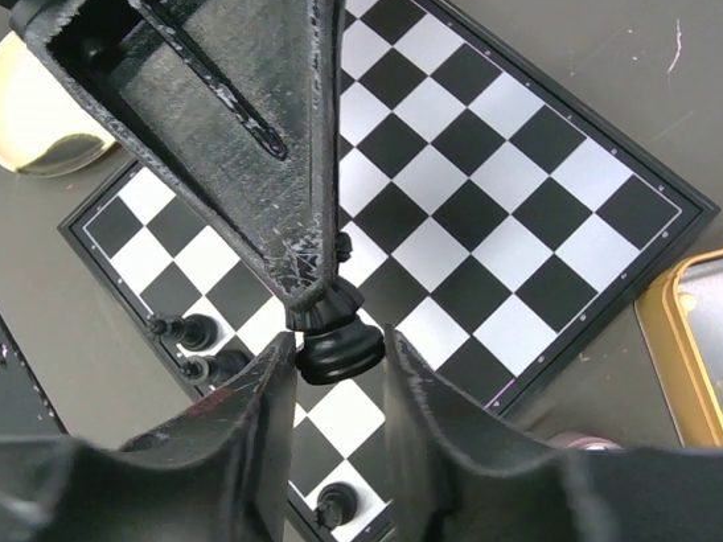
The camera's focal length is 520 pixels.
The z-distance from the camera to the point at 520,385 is 31 cm.
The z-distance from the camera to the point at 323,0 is 11 cm.
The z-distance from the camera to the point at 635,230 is 31 cm.
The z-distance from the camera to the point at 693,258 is 27 cm.
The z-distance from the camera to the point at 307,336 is 13 cm.
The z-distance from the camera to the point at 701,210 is 31 cm.
